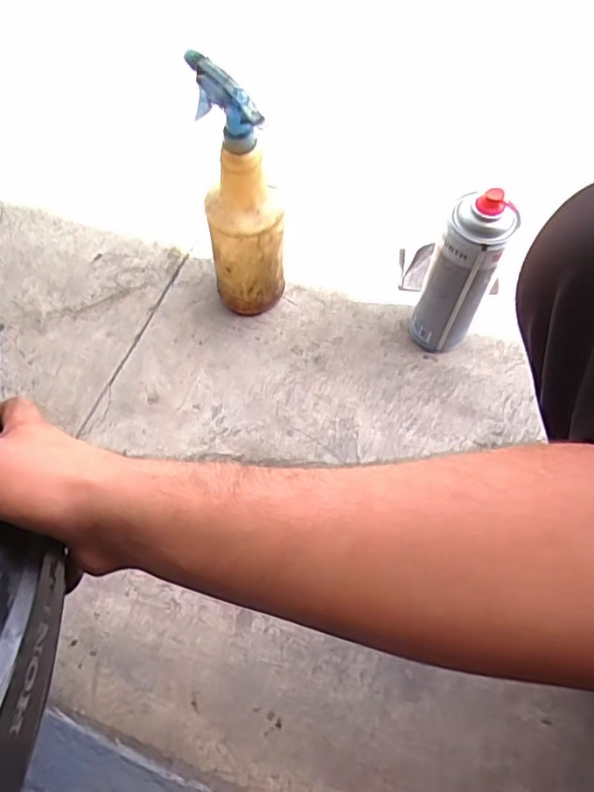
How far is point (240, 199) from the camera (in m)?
0.57
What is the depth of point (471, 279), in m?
0.57
